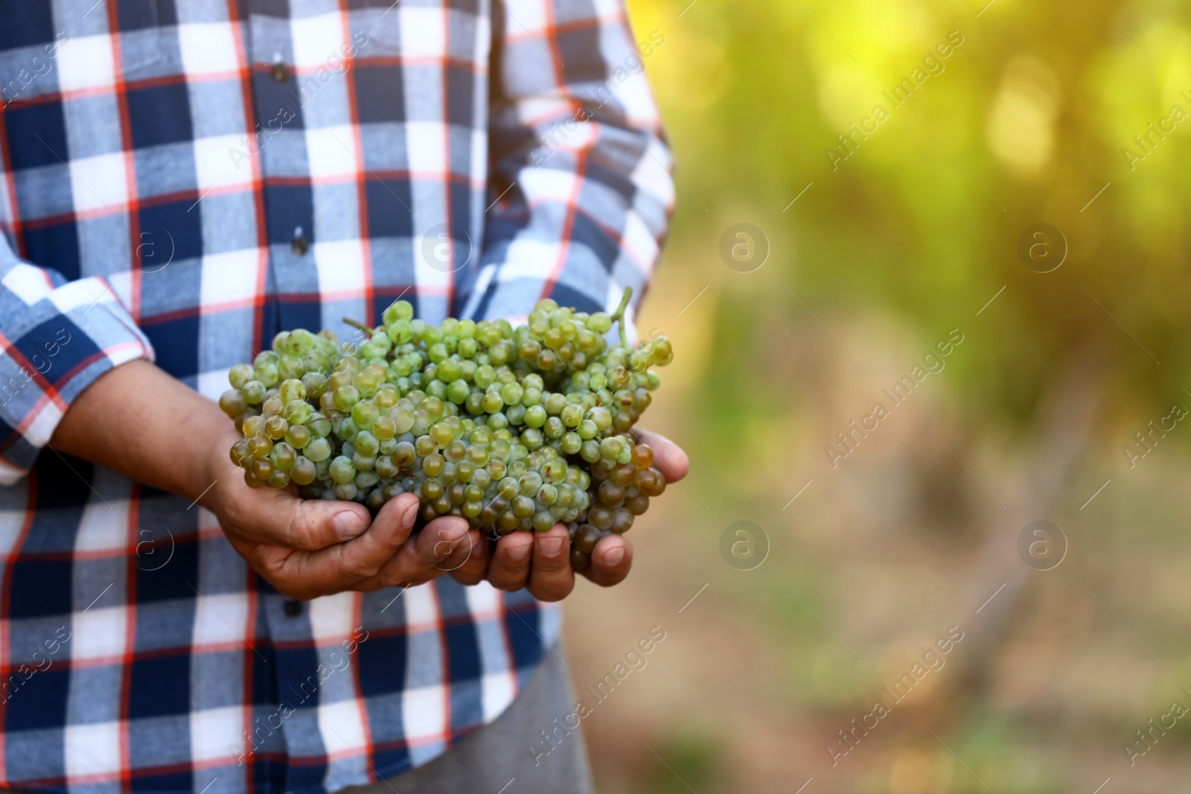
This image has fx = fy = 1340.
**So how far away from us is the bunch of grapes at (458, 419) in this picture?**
30.4in

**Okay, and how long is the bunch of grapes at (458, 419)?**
9.8in

